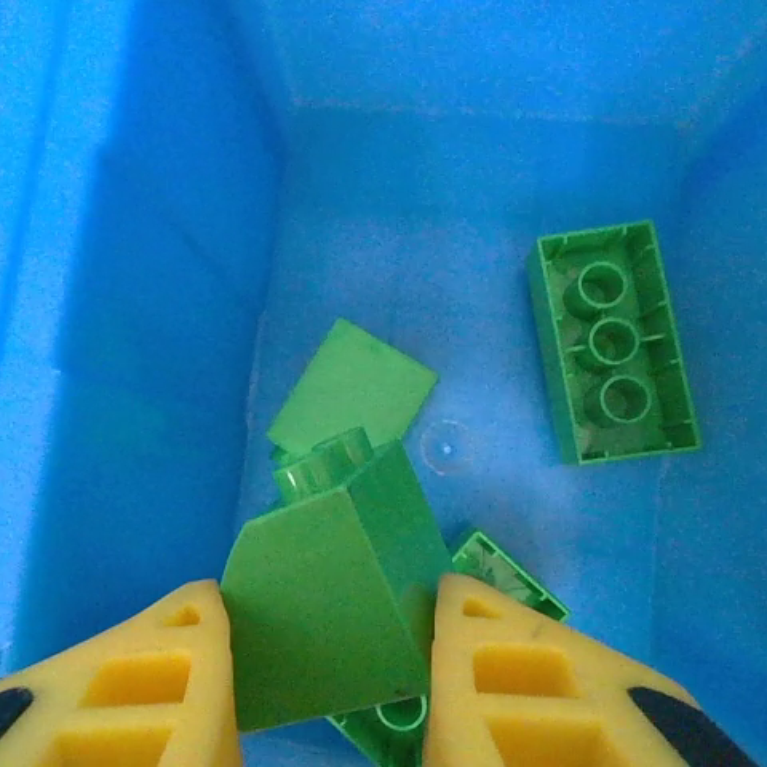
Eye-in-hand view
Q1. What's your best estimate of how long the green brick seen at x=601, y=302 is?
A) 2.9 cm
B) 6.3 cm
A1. B)

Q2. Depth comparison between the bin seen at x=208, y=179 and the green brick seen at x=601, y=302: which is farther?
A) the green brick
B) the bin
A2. A)

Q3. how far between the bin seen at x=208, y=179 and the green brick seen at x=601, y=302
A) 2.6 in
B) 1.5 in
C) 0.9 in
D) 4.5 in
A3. D)

